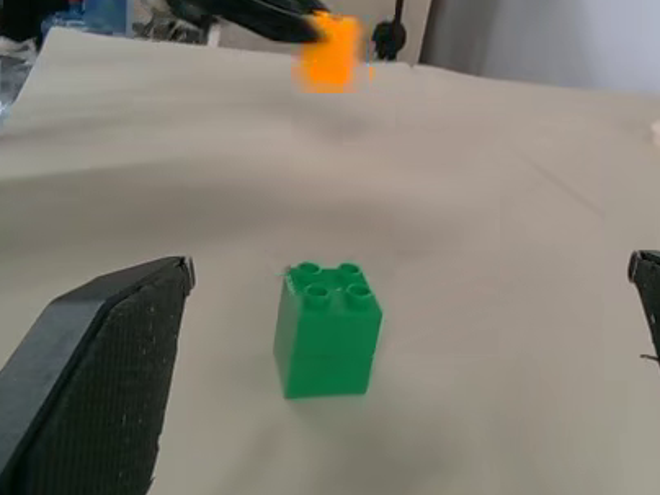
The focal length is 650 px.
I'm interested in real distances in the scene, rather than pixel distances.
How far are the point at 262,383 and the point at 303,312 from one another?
0.04 metres

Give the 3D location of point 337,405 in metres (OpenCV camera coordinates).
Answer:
(0.003, 0.060, 0.248)

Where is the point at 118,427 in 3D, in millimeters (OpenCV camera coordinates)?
(-24, 21, 77)

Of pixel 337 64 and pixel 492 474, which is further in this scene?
pixel 337 64

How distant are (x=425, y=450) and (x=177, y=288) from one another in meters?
0.16

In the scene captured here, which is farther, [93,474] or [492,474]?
[492,474]

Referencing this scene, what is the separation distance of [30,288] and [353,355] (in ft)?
0.48

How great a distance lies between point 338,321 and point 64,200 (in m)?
0.20

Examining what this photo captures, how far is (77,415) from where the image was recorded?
6.8 centimetres

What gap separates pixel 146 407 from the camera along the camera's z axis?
8.5 cm

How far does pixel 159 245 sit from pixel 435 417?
0.17 m

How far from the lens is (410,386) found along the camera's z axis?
0.858 ft

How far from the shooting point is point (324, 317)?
0.23 metres

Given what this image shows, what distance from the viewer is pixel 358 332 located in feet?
0.78

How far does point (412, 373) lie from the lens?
26.9 centimetres

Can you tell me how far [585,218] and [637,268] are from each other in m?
0.37

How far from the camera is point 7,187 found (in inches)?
14.10

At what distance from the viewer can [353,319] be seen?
0.23 metres

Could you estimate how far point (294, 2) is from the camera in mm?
390

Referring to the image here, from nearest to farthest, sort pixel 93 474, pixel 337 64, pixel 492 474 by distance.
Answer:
1. pixel 93 474
2. pixel 492 474
3. pixel 337 64

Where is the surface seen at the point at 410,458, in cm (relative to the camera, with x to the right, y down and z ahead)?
(2.9, 7.4, 22.7)

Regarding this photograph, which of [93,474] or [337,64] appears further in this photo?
[337,64]

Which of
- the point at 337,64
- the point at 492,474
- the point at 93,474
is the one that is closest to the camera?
the point at 93,474
